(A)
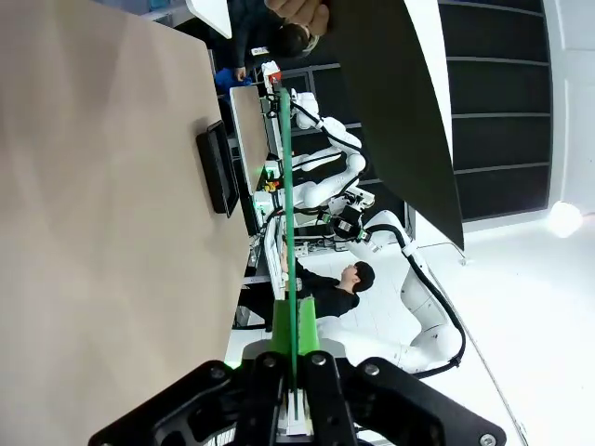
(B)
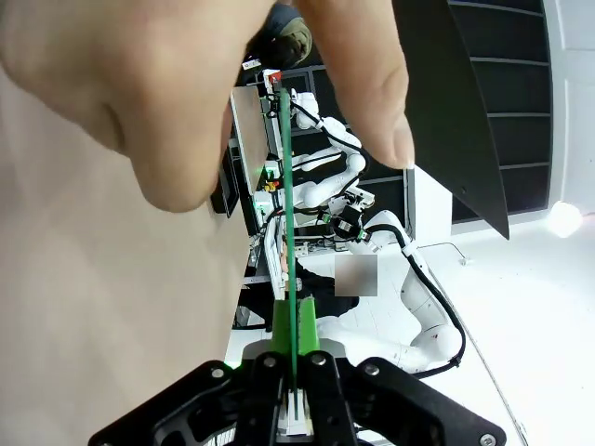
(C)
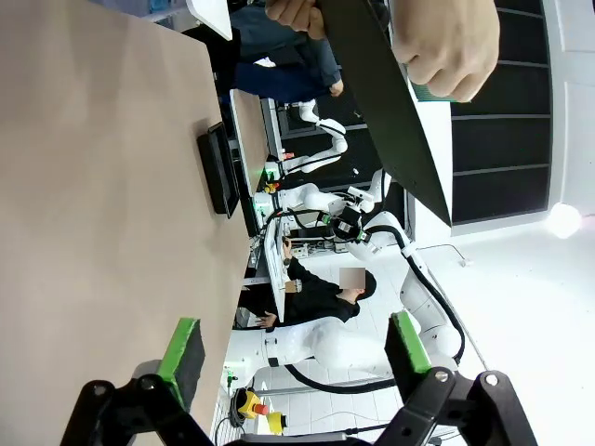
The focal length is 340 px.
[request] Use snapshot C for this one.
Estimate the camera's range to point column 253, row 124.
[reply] 205.2 centimetres
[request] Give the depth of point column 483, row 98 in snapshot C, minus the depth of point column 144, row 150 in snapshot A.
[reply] 371.9 centimetres
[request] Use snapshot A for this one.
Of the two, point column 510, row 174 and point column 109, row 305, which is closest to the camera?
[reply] Point column 109, row 305
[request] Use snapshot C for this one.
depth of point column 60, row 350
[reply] 19.9 centimetres
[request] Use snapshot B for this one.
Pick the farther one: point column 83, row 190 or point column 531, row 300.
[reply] Point column 531, row 300
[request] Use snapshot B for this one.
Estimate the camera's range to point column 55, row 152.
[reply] 22.4 centimetres
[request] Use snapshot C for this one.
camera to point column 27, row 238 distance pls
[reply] 18.6 centimetres
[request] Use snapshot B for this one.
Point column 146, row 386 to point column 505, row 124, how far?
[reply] 546.5 centimetres
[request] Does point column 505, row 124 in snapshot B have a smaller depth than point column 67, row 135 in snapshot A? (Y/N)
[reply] N
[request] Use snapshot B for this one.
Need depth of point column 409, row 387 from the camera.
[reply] 9.4 centimetres
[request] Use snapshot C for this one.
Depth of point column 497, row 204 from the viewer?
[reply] 488.6 centimetres
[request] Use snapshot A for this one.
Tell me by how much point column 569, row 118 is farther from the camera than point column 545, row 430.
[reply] 189.3 centimetres
